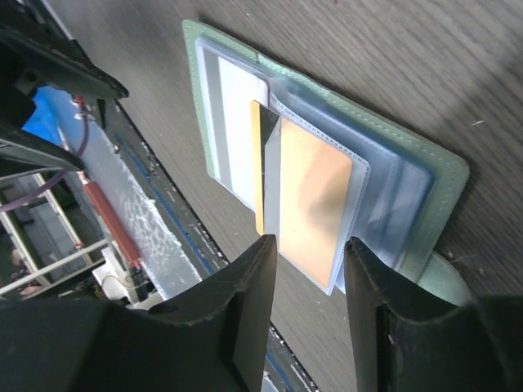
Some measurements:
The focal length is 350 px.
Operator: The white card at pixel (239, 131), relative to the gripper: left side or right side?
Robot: Going by the photo, left.
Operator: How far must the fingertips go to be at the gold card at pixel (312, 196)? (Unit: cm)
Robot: About 2.0 centimeters from the gold card at pixel (312, 196).
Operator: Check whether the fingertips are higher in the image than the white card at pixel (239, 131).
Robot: No.
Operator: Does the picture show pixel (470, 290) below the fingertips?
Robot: Yes.
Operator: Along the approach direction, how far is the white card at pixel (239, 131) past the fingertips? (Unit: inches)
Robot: Around 2.4 inches to go.
